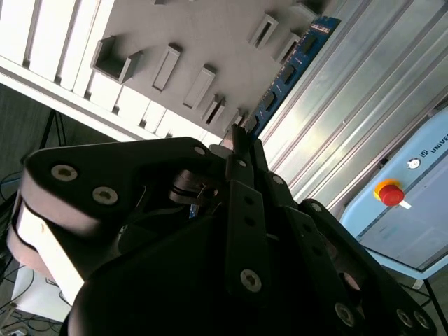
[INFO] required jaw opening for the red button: 3 centimetres.
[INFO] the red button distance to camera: 37 centimetres.
